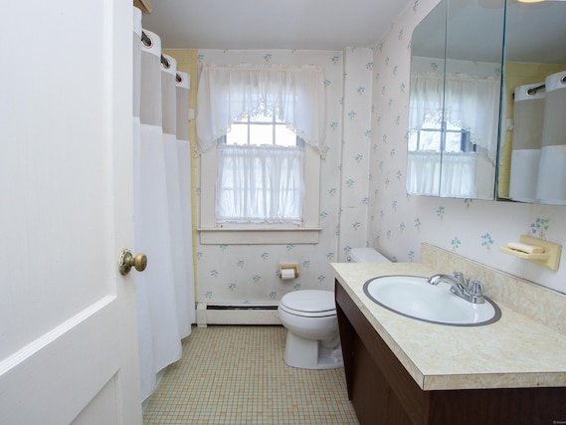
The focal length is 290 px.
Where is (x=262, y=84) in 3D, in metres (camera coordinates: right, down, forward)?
(-0.17, -0.99, 2.24)

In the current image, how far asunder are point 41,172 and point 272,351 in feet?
6.32

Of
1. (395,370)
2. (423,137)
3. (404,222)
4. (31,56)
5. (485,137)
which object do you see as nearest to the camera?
(31,56)

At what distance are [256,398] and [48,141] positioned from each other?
5.36 ft

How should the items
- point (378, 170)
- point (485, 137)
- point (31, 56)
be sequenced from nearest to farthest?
point (31, 56)
point (485, 137)
point (378, 170)

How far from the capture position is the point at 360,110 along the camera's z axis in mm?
2326

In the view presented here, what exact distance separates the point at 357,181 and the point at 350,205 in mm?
200

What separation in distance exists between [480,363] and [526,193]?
53 cm

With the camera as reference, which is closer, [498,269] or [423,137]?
[498,269]

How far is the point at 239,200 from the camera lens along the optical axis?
7.70ft

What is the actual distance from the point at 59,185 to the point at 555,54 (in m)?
1.27

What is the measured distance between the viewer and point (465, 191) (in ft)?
3.87

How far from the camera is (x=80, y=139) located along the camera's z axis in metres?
0.59

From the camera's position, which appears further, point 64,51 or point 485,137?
point 485,137

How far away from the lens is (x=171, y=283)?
5.60 ft

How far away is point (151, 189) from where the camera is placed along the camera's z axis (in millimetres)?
1563

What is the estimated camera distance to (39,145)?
488 millimetres

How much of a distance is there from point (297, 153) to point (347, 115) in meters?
0.49

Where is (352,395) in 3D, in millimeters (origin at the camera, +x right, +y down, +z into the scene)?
(365, 970, 1557)

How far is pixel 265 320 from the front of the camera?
2414 mm

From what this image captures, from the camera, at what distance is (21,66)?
45cm

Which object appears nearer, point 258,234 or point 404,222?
point 404,222

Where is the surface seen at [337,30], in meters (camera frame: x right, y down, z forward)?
(0.37, -1.25, 2.01)
